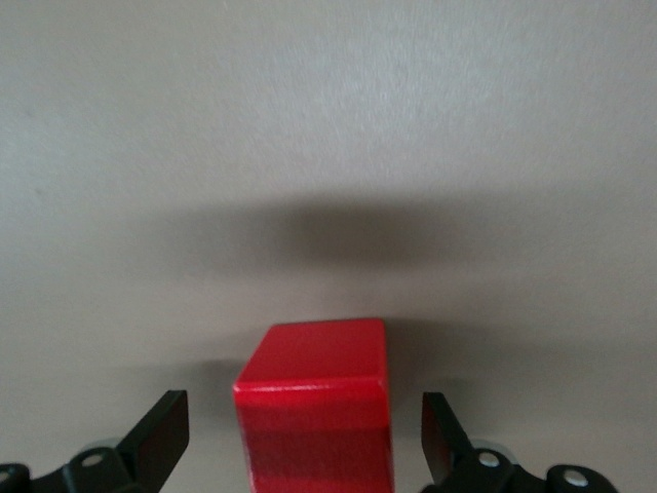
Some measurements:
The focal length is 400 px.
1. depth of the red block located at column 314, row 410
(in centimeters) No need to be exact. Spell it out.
Twelve centimetres
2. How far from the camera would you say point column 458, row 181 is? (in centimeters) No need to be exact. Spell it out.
Fifteen centimetres
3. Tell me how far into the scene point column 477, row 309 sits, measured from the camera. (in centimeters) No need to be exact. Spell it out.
Sixteen centimetres
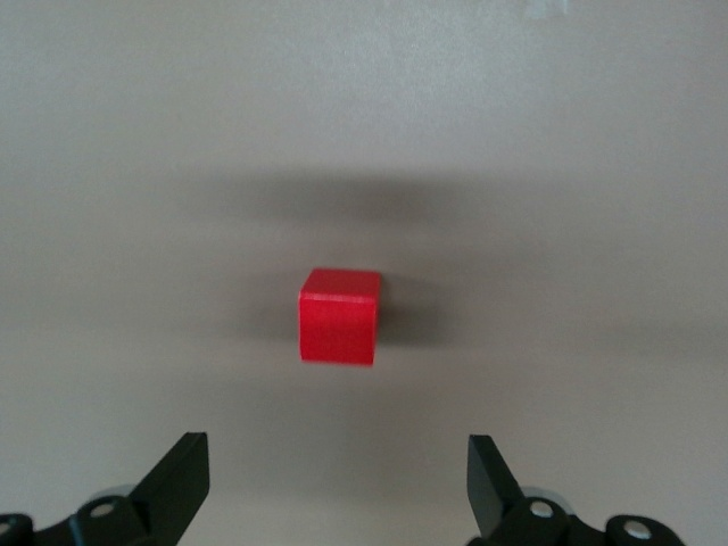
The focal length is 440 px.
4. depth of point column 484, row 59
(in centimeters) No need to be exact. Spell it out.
Twenty-six centimetres
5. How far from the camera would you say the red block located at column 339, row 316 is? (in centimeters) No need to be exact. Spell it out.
Twenty-seven centimetres
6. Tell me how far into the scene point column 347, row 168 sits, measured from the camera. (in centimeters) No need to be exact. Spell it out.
Twenty-nine centimetres
